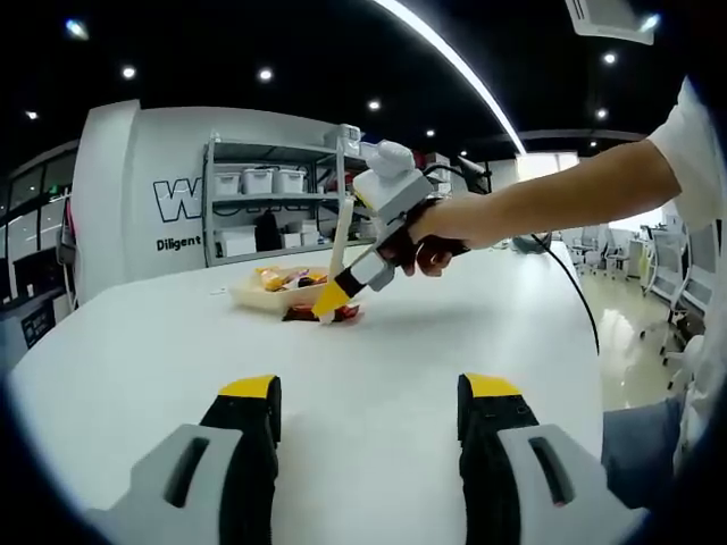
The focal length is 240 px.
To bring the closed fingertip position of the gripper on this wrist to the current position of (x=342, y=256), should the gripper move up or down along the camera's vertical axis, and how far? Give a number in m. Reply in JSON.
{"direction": "up", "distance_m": 0.069}

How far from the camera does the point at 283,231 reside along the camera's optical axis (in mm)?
2773

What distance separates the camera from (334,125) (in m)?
3.225

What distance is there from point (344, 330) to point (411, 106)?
159.93 inches

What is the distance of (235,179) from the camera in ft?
6.284

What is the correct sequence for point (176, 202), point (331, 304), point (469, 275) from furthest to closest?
point (176, 202)
point (469, 275)
point (331, 304)

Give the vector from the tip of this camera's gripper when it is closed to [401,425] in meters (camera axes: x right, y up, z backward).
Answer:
(0.021, -0.036, 0.009)

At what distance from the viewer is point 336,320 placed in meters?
0.282

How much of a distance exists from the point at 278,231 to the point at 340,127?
1523 mm

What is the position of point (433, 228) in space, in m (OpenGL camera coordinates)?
(0.067, 0.045, -0.238)

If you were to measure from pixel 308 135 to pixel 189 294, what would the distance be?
325.9 centimetres

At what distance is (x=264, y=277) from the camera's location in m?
0.418

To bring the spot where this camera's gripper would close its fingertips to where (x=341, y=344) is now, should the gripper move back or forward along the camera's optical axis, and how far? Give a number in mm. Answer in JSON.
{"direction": "forward", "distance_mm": 99}

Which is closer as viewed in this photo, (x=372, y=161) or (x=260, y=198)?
(x=372, y=161)

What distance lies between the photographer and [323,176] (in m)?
3.113

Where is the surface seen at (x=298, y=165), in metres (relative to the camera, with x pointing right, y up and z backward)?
(-0.916, 1.408, -2.825)

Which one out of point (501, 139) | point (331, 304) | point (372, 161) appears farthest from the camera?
point (501, 139)

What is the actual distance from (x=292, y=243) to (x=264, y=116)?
1.797 metres

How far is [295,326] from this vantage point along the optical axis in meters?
0.270

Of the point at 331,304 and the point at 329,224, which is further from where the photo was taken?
the point at 329,224

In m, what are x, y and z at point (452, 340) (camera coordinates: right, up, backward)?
(0.081, -0.065, -0.215)

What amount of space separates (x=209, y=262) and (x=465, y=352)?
246.4 centimetres

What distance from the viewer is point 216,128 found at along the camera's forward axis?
6.680 feet

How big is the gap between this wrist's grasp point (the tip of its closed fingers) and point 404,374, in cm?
5.9

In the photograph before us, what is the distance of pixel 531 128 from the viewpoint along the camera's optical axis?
328.4 cm

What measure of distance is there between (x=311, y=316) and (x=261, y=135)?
3104 mm
